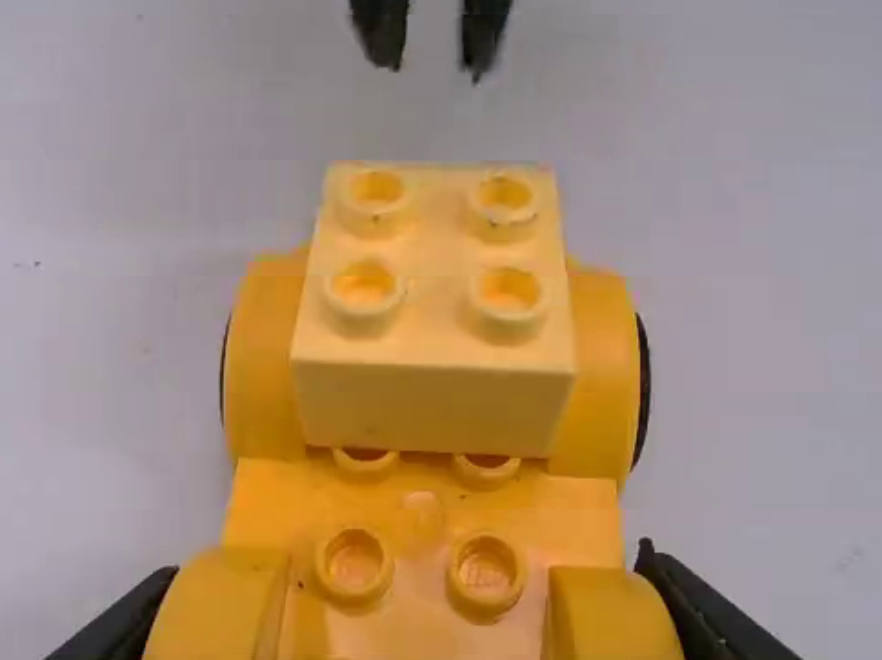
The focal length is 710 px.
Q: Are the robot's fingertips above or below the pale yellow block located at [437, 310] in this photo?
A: below
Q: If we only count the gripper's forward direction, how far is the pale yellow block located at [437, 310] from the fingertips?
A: 0.7cm
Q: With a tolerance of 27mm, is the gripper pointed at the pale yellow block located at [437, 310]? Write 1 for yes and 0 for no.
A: 0
